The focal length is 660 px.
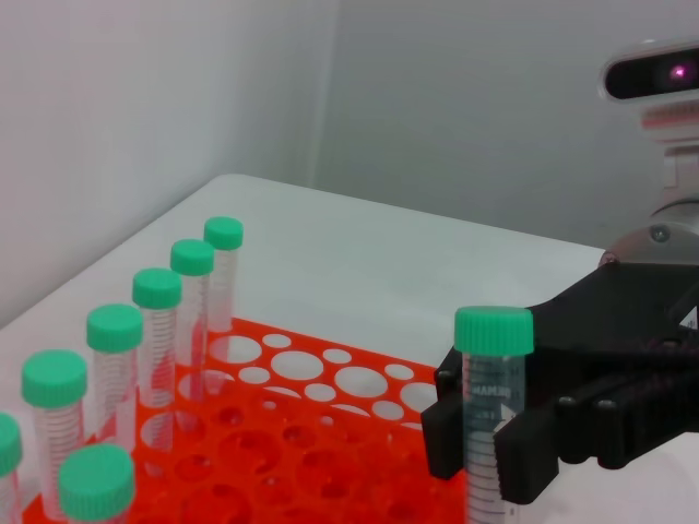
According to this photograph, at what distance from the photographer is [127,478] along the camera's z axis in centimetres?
19.6

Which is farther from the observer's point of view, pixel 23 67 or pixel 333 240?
pixel 333 240

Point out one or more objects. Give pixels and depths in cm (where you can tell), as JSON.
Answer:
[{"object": "tube", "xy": [495, 366]}, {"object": "rack", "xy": [327, 385], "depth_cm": 38.8}]

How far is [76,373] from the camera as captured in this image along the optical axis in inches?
9.42

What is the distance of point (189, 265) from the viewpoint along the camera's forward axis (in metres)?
0.333

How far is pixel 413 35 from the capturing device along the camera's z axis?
0.962m

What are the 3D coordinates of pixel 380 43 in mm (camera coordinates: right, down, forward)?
(56, -324, 976)

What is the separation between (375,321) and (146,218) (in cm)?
24.4

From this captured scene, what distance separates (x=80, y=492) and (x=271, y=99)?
2.326 feet

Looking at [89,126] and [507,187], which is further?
[507,187]

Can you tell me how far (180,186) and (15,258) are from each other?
227mm

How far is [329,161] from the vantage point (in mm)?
1079

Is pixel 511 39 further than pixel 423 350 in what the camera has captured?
Yes

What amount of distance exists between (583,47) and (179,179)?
1.959ft

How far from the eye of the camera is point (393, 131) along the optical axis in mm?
1028

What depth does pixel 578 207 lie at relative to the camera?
102.5 cm

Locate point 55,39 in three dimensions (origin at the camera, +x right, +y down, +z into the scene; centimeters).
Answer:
(-19.4, -15.2, 45.4)

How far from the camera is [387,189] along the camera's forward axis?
107.3 cm
